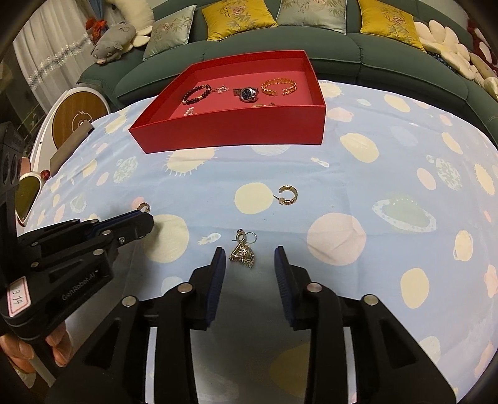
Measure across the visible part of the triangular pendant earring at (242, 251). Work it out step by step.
Physical span ≈ 2.6 cm
Edge pixels: (240, 263), (247, 231)
Span in the image = √((247 - 240)² + (263 - 231)²) = 33 px
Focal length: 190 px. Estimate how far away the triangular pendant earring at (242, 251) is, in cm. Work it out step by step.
Depth = focal length · physical span / span in the image = 190 · 2.6 / 33 = 15.0 cm
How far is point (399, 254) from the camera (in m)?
0.116
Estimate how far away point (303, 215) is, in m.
0.153
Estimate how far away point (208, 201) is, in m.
0.179
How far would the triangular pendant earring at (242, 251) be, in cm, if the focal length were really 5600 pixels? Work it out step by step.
Depth = focal length · physical span / span in the image = 5600 · 2.6 / 33 = 441.2 cm
